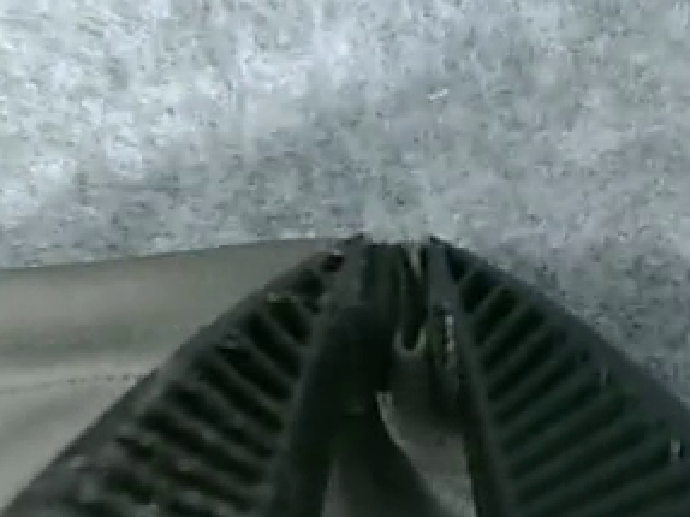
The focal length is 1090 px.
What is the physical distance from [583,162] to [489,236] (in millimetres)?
19

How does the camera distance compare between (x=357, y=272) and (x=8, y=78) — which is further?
(x=8, y=78)

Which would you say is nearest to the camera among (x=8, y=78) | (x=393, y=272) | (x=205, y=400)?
(x=205, y=400)

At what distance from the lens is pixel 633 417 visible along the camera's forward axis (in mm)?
99

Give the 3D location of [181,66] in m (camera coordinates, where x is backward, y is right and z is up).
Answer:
(-0.168, -0.025, 0.029)

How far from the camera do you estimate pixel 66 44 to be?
17.1cm

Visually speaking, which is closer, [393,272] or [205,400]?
[205,400]

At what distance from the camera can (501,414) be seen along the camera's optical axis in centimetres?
10.4

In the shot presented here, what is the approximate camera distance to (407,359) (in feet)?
0.441

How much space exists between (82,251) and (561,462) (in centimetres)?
10.6

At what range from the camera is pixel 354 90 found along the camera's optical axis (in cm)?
16.4

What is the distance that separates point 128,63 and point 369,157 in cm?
3.9

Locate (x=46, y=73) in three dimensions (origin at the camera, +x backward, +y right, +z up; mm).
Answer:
(-172, -46, 29)

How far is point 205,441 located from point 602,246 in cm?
8.3

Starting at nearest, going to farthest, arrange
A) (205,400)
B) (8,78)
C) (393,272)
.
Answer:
1. (205,400)
2. (393,272)
3. (8,78)

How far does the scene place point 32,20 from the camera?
171mm

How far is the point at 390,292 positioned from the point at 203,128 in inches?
2.06

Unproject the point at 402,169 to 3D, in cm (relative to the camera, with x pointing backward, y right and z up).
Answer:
(-16.7, 0.9, 1.3)

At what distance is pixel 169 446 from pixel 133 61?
0.084 meters

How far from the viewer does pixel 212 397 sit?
105 mm

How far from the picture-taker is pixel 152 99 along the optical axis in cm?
17.0

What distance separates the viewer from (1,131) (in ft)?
0.580

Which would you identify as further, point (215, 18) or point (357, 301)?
point (215, 18)
